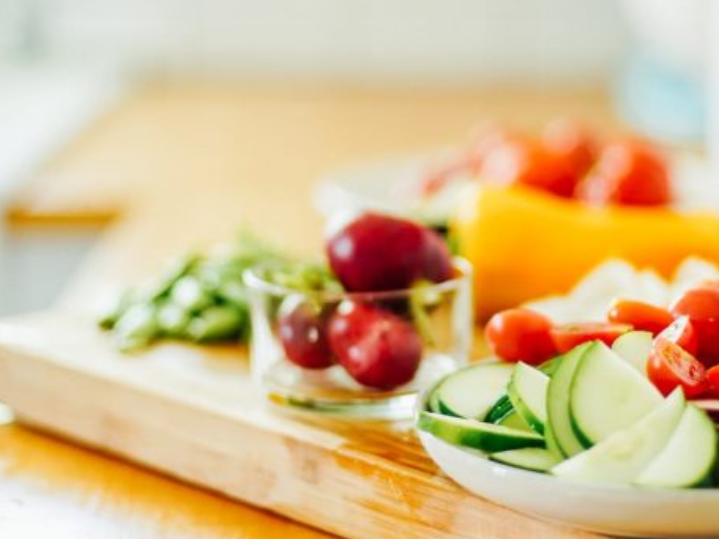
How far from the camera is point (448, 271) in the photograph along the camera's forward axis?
109 centimetres

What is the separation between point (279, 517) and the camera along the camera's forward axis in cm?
103

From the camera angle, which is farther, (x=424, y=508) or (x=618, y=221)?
(x=618, y=221)

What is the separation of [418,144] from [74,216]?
0.44 m

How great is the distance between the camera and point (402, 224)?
1070 mm

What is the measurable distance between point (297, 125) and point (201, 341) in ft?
3.35

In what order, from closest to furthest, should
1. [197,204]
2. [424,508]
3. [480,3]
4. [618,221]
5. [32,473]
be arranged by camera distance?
[424,508], [32,473], [618,221], [197,204], [480,3]

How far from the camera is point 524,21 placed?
8.11 ft

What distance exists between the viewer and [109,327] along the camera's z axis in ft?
4.03

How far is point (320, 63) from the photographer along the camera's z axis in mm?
2487

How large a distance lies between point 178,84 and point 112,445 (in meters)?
1.42

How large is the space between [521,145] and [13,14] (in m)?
1.17

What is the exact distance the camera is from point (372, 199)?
1546mm

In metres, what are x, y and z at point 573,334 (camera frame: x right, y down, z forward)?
(0.11, 0.03, 0.96)

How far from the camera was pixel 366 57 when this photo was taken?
248 cm

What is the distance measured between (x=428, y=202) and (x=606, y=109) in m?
0.92

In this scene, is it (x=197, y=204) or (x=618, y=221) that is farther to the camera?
(x=197, y=204)

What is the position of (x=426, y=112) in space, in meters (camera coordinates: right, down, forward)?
(0.08, -0.20, 2.27)

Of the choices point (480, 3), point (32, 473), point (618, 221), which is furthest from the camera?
point (480, 3)

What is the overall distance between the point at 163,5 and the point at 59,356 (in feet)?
4.53

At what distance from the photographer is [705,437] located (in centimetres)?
82

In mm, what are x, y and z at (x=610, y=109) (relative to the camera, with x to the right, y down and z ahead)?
(320, -204, 2307)

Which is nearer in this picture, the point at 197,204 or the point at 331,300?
the point at 331,300
